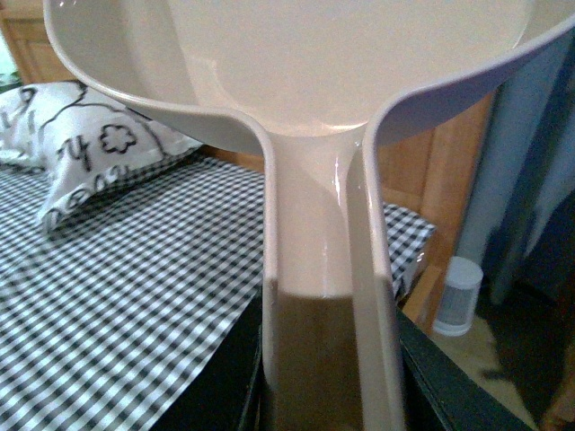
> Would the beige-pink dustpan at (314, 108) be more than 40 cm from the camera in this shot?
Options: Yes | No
No
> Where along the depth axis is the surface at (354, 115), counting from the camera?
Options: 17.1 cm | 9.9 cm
17.1 cm
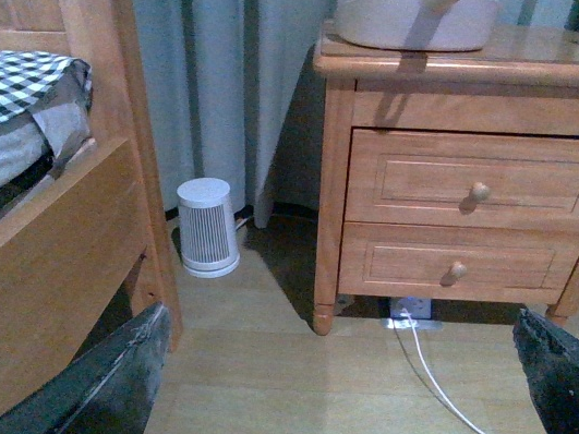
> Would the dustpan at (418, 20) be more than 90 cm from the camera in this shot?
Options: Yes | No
No
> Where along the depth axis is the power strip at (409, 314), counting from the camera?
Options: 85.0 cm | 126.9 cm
85.0 cm
